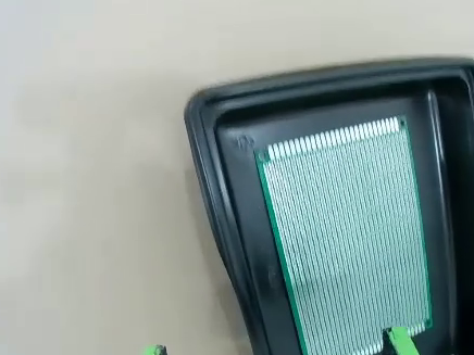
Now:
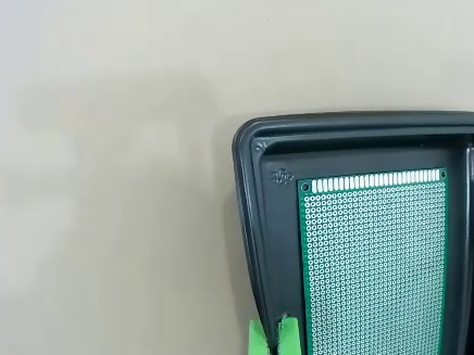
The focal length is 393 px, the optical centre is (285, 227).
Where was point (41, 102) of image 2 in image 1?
[10, 90]
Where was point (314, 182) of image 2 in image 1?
[270, 149]
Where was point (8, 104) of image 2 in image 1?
out of view
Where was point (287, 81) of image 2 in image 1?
[240, 55]
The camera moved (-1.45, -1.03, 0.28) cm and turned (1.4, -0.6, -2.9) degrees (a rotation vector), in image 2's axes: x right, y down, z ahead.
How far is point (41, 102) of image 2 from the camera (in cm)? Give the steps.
In image 1: (10, 90)
Lens distortion: too large to triangulate
Depth by eye ≈ 12.4 cm
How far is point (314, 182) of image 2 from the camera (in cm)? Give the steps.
In image 1: (270, 149)
Lens distortion: small
With the camera's turn undone = (270, 149) rotated by (-1.4, 0.6, 2.9) degrees = (278, 158)
Disparity in x = 278 - 314 = -36 px
Pixels from centre = 278 - 285 = -7 px
Depth = (focal length * move right - pixels from centre * move ahead) / disparity = (393 * (-1.45) - (-7) * 0.28) / (-36) = (-569.85 - (-1.96)) / (-36) = -567.89 / (-36) = 15.8 cm
